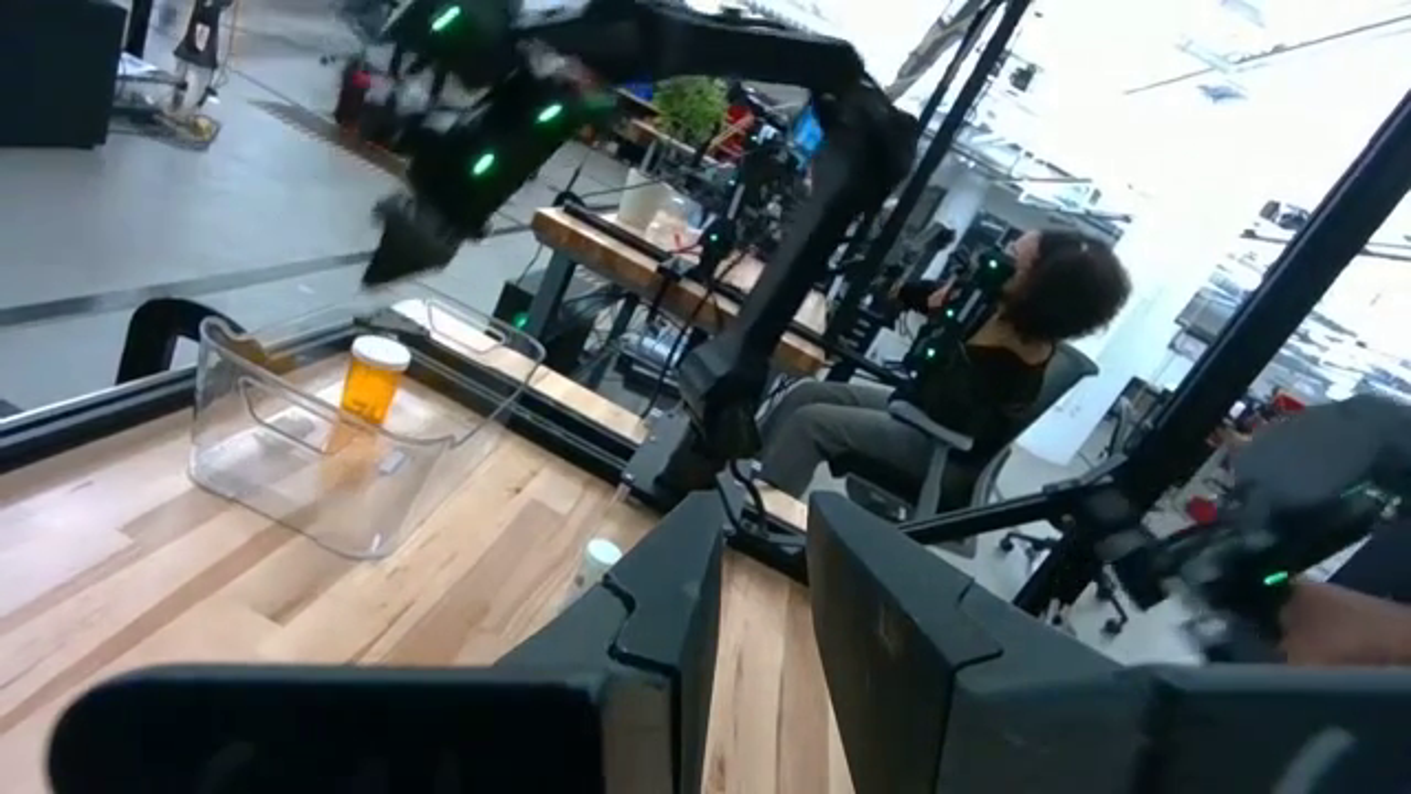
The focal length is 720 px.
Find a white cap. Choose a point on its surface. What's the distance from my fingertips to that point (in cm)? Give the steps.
Where the fingertips would meet: pixel (776, 527), depth ≈ 11.0 cm
White cap: pixel (380, 351), depth ≈ 58.8 cm
Ahead = object depth − fingertip depth = 58.8 − 11.0 = 47.8 cm
Right of the fingertips ≈ -28.3 cm
Down from the fingertips ≈ -6.1 cm
Straight-line distance = √(ahead² + right² + down²) = √(47.8² + (-28.3)² + (-6.1)²) = 55.9 cm
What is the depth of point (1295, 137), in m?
4.069
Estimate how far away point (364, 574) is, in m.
0.467
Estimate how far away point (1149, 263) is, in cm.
450.4
